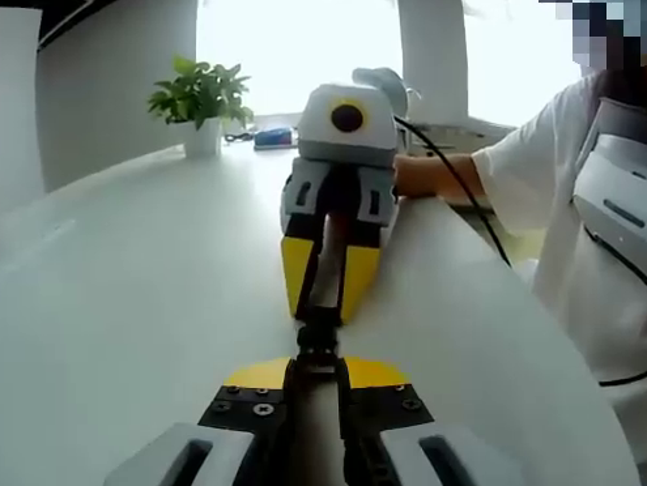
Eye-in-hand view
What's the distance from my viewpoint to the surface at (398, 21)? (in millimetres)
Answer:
~1679 millimetres
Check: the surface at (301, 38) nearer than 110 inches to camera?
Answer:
Yes
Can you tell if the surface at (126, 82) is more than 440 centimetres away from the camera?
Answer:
No
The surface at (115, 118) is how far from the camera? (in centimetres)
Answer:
~211.9 centimetres
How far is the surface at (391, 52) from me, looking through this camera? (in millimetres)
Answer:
~1825 millimetres
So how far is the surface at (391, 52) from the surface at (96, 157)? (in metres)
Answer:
~3.295 metres
